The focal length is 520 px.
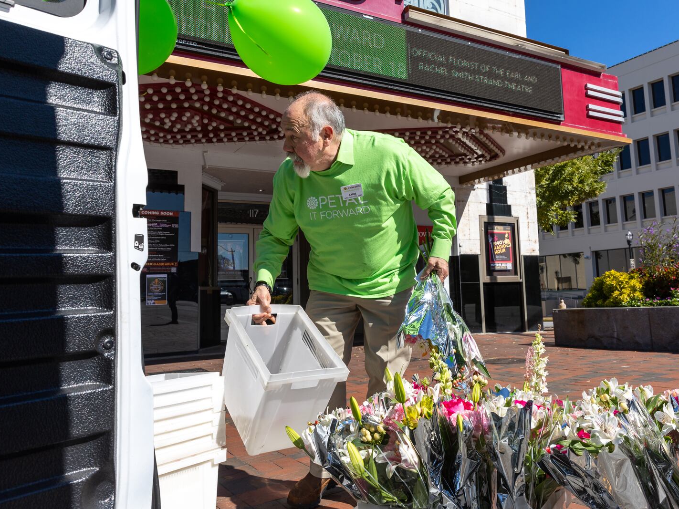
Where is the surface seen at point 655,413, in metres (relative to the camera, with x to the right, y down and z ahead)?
(0.90, 0.45, 1.50)

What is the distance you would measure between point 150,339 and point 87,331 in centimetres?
723

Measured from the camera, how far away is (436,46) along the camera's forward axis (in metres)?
7.27

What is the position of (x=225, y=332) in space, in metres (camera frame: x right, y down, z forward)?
(-2.32, 1.58, 10.60)

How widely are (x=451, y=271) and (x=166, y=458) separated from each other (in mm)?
10106

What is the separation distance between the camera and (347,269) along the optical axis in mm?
2694

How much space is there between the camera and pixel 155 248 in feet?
26.9

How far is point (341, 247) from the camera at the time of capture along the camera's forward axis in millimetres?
2680

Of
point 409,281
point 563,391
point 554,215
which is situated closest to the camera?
point 409,281

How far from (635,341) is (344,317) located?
7.35 metres

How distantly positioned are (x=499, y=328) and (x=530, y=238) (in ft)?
7.60

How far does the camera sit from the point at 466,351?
2.17 metres

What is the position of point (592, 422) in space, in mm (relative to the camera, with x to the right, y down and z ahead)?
(720, 478, 1495)

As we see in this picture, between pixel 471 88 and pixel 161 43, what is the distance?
18.8 ft

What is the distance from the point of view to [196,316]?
8501mm

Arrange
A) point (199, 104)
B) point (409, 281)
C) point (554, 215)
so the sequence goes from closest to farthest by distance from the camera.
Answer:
1. point (409, 281)
2. point (199, 104)
3. point (554, 215)

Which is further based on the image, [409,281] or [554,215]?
[554,215]

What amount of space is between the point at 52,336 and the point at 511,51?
8.34 m

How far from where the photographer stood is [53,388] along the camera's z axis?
1.18m

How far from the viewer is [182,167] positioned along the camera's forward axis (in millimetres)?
8521

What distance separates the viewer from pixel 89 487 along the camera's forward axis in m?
1.22

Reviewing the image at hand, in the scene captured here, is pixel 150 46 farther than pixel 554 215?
No

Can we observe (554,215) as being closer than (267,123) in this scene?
No
